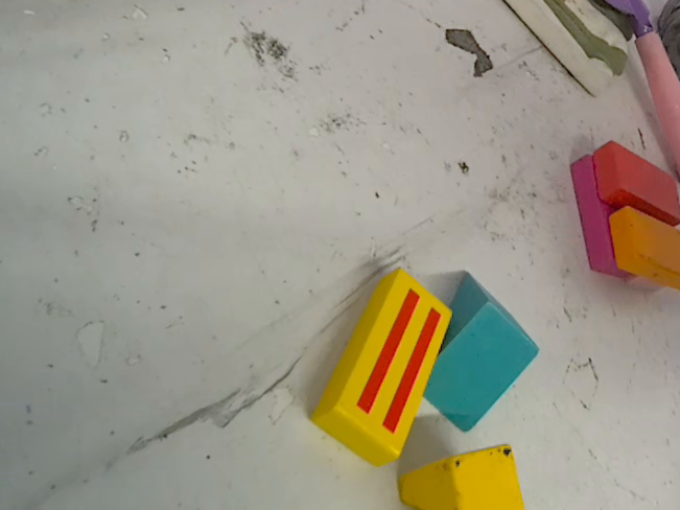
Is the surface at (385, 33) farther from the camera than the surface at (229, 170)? Yep.
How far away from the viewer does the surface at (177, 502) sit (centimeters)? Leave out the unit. 21.9
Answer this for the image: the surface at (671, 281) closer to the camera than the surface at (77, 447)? Nope.
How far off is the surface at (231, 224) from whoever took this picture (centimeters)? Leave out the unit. 25.5
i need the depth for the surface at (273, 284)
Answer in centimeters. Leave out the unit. 25.6
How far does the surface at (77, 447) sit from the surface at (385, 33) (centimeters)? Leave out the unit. 20.2
